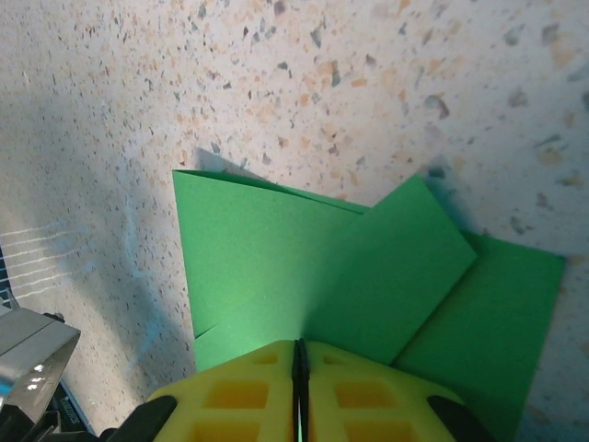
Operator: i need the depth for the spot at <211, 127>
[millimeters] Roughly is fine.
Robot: Around 102 millimeters
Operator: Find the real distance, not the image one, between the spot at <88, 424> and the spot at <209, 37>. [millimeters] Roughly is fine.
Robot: Around 386 millimeters
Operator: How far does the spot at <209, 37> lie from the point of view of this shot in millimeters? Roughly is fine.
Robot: Around 94 millimeters
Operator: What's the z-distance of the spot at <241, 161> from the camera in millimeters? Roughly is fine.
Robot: Around 96 millimeters
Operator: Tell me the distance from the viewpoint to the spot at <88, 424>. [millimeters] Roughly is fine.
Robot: Around 340 millimeters
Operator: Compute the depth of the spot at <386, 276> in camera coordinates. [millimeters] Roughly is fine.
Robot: Around 71 millimeters
